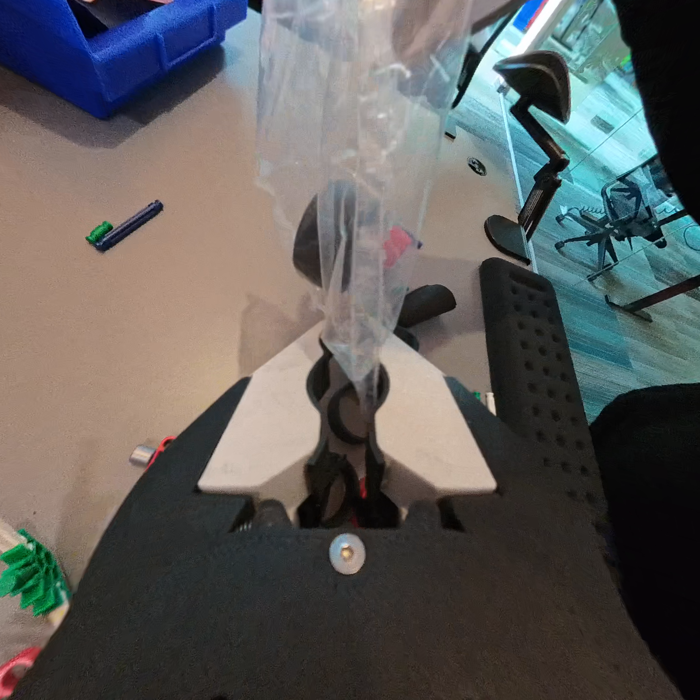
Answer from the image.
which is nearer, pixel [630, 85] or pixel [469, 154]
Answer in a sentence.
Pixel [469, 154] is nearer.
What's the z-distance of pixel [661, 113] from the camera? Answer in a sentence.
The camera is 199 mm from pixel [661, 113].
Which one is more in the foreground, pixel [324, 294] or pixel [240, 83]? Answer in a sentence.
That's pixel [324, 294].
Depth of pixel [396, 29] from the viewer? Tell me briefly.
Maybe 61 mm.
